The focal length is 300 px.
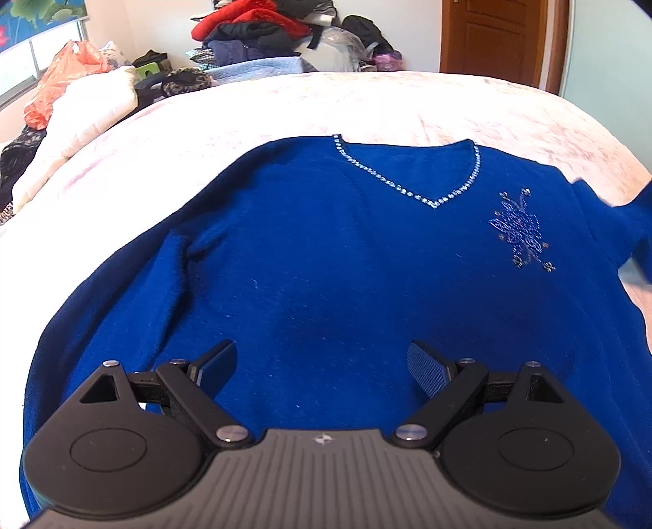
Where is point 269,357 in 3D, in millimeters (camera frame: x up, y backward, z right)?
(-56, -187, -34)

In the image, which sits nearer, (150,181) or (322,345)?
(322,345)

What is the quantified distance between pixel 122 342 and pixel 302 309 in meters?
0.15

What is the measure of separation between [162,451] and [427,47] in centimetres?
252.0

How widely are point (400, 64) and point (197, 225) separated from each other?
81.22 inches

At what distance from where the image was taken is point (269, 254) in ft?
0.82

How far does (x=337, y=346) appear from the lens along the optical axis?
0.19 m

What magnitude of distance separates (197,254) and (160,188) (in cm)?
14.9

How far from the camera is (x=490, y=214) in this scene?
0.26 m

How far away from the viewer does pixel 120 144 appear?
47.0cm

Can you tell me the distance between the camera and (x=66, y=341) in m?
0.18

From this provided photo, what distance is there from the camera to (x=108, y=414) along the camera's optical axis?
2.16 inches

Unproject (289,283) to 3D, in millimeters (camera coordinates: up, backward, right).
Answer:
(-10, -227, -25)

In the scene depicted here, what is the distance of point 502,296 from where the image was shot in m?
0.20

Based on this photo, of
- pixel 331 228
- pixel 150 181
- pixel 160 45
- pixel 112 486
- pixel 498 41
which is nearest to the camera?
pixel 112 486

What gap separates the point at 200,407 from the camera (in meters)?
0.07

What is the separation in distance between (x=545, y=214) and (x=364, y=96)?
1.252 ft

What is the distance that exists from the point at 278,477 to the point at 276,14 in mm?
1928

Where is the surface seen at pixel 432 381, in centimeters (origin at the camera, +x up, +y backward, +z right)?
(-4.3, -10.6, 4.2)

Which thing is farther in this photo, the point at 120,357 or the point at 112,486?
the point at 120,357

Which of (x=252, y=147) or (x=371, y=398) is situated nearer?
(x=371, y=398)

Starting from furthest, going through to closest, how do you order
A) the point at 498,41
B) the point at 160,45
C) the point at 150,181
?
the point at 160,45 > the point at 498,41 > the point at 150,181

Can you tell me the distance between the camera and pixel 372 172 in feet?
1.02
